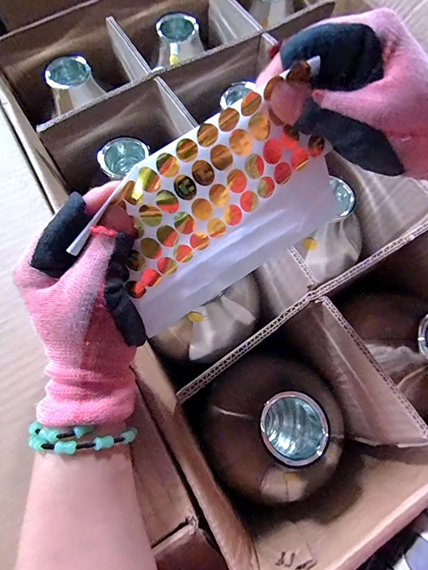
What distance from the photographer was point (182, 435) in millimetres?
236

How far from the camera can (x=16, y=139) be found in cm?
30.8

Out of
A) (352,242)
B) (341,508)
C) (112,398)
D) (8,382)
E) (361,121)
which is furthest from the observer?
(352,242)

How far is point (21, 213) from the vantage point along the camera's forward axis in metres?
0.28

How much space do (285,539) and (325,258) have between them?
9.90 inches

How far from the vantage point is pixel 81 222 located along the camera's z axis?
0.17m

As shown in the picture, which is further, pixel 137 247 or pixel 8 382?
pixel 8 382

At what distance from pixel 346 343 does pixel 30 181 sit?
31.4 centimetres

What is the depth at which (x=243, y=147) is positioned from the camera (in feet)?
0.57

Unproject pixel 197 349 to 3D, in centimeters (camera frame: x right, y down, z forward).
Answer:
(-1.7, 6.7, 32.5)

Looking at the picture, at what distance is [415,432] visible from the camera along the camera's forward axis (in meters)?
0.23

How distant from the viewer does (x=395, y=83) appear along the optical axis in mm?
149

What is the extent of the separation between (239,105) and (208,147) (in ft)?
0.08

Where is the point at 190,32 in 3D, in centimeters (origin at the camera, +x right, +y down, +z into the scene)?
(-2.9, -31.4, 39.2)

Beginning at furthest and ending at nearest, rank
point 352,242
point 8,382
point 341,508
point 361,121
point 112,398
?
1. point 352,242
2. point 341,508
3. point 8,382
4. point 112,398
5. point 361,121

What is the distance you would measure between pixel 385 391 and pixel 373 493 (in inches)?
3.41

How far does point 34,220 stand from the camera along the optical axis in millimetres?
280

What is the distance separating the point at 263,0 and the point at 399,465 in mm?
550

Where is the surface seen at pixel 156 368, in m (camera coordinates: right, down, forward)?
(-0.049, 0.072, 0.268)

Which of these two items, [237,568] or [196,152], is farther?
[237,568]

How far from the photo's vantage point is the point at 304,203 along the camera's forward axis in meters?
0.21

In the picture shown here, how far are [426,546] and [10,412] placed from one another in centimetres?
29.6

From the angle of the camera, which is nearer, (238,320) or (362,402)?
(362,402)
